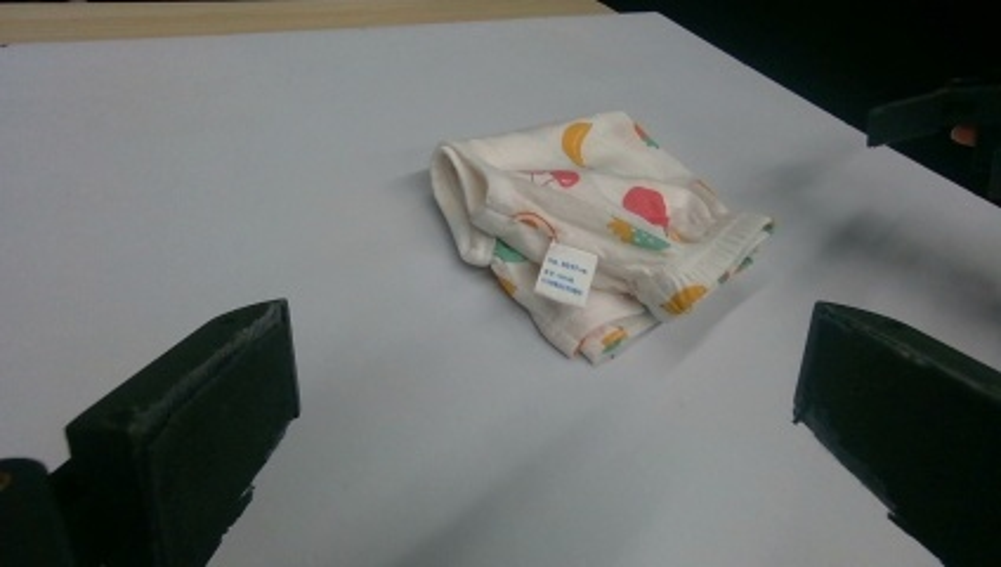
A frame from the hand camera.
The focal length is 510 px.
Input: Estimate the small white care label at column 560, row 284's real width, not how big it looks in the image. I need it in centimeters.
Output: That'd be about 2.0 centimeters.
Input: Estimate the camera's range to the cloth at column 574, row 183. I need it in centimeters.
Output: Looks like 25.3 centimeters.
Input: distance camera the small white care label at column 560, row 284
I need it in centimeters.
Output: Looks like 20.1 centimeters.
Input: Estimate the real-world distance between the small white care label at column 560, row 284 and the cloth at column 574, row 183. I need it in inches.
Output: Somewhere around 2.9 inches.
